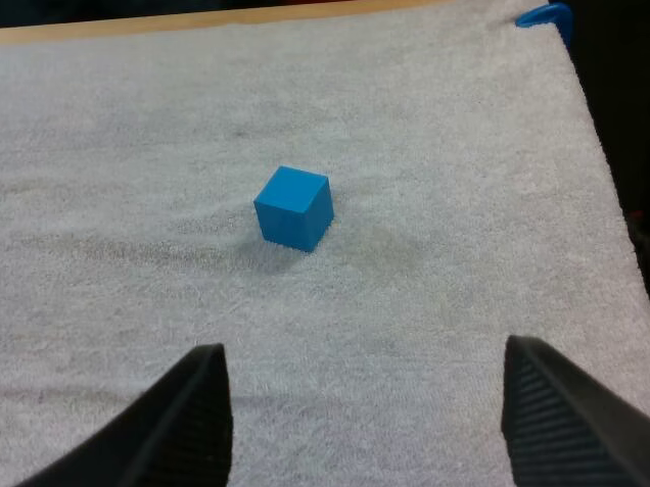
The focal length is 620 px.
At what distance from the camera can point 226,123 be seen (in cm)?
56.0

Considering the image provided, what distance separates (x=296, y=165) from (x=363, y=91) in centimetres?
11.3

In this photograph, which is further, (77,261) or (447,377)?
(77,261)

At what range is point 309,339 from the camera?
1.286 ft

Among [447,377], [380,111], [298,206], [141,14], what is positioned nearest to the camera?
[447,377]

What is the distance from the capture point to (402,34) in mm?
627

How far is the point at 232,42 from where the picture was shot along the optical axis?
65.4 centimetres

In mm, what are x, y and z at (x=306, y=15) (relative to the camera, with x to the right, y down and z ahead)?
(-20, -245, 675)

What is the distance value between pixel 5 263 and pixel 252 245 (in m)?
0.185

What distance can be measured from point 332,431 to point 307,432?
1.4cm

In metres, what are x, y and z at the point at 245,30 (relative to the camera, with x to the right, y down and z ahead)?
(-0.084, -0.226, 0.667)

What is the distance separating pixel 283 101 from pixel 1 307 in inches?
11.38

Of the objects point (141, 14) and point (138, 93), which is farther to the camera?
point (141, 14)

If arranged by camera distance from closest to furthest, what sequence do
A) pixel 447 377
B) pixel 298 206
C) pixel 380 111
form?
pixel 447 377 < pixel 298 206 < pixel 380 111

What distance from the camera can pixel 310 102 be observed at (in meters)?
0.567

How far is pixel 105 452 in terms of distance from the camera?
0.085 m

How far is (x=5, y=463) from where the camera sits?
356 mm

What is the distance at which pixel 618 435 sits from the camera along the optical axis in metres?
0.082

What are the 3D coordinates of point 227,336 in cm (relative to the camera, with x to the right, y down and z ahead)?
(-6.3, 6.0, 40.0)

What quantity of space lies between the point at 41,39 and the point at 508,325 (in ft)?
1.976

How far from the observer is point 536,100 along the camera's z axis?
1.744ft

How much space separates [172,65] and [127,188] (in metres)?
0.182
